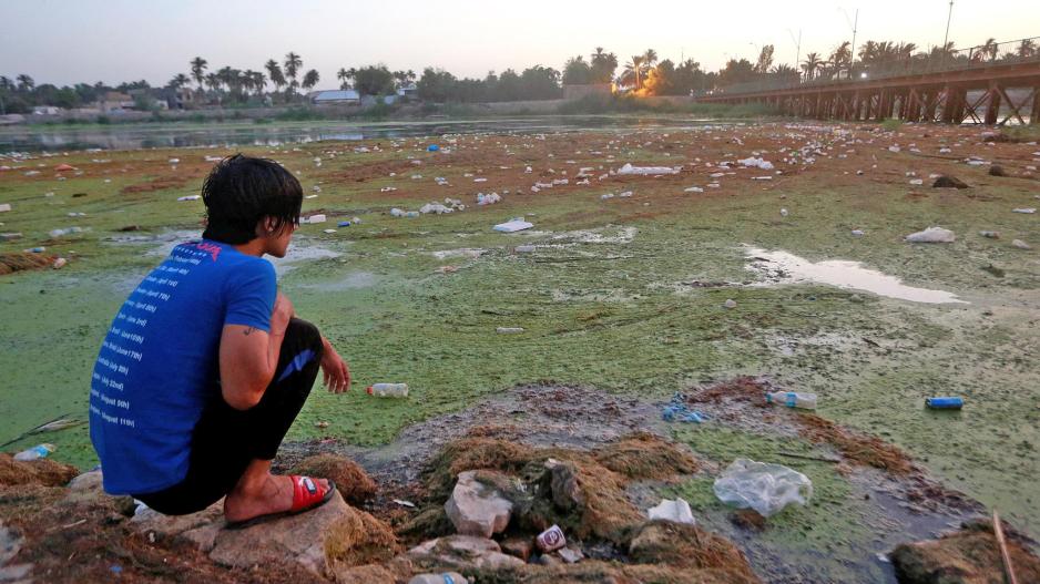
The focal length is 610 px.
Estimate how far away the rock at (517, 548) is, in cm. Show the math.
Edge pixels: (500, 544), (533, 552)
True size ~ 9.1 cm
Size in the image = sqrt((533 - 500)**2 + (552 - 544)**2) = 34 px
Distance from the camera = focal length * true size / size in the image = 610 * 9.1 / 34 = 163.3 cm
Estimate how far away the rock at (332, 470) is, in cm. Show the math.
Edge pixels: (303, 459), (374, 497)
True size ~ 26.1 cm
Size in the image = sqrt((374 - 303)**2 + (497 - 459)**2) = 81 px
Distance from the camera = focal length * true size / size in the image = 610 * 26.1 / 81 = 196.6 cm
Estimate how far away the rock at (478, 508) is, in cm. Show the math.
Edge pixels: (444, 504), (513, 504)
True size ~ 19.8 cm
Size in the image = 513 - 444 = 69 px
Distance from the camera = focal length * true size / size in the image = 610 * 19.8 / 69 = 175.0 cm
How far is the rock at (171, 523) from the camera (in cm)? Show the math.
Edge pixels: (130, 519), (222, 517)
True size ~ 24.9 cm
Size in the image = sqrt((222 - 130)**2 + (519 - 517)**2) = 92 px
Distance from the camera = focal length * true size / size in the image = 610 * 24.9 / 92 = 165.1 cm
